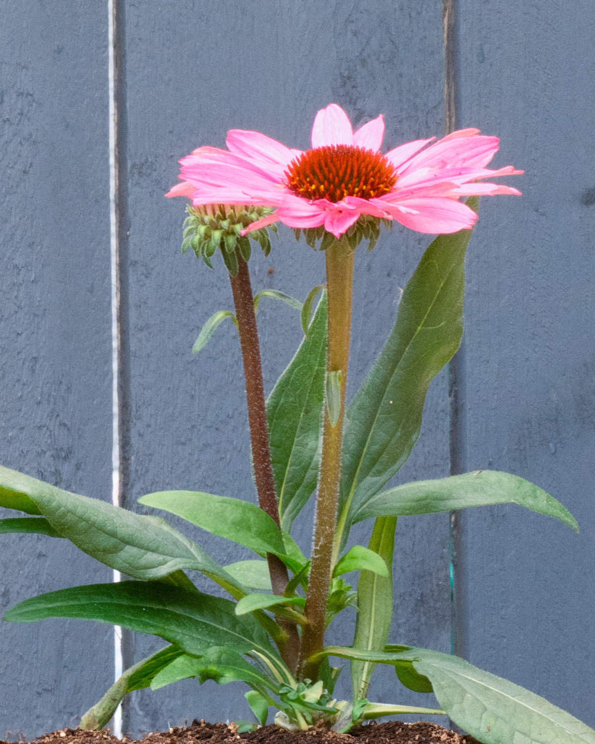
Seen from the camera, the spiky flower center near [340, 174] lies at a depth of 0.327 meters.
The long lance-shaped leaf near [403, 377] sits 0.354 meters from the camera.
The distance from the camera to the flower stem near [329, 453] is 0.323 meters.
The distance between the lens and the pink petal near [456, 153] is 0.330 meters.
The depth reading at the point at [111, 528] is 0.310 meters.
